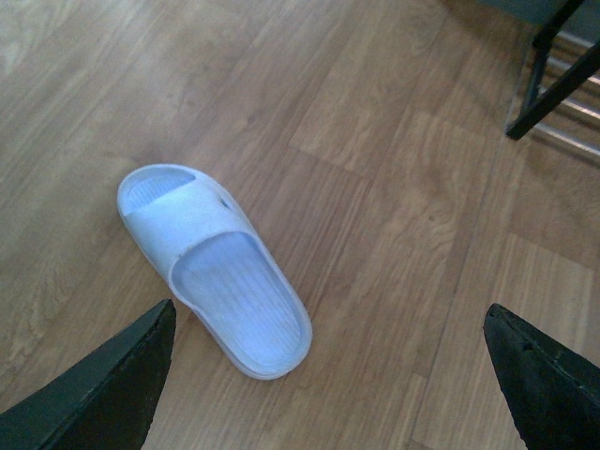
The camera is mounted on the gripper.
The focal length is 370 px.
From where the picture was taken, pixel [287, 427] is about thirty-three centimetres away.
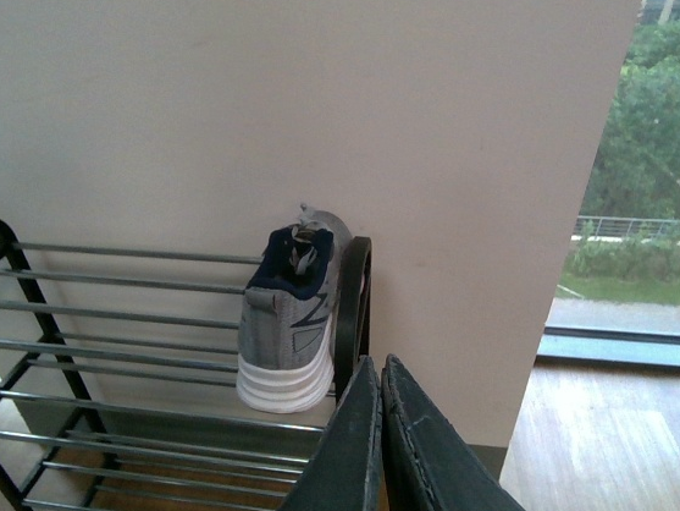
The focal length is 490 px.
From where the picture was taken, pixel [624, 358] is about one hundred twenty centimetres away.
